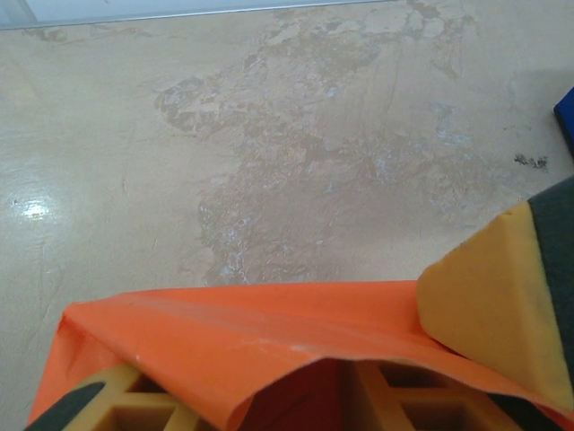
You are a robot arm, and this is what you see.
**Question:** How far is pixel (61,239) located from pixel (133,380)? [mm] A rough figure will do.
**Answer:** 253

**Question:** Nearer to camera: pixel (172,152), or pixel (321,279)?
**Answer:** pixel (321,279)

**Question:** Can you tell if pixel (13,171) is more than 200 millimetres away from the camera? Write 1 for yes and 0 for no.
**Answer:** 1

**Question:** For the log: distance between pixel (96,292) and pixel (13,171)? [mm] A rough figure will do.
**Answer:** 149

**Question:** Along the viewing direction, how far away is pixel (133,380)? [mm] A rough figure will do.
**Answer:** 66

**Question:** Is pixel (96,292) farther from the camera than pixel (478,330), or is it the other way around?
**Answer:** pixel (96,292)

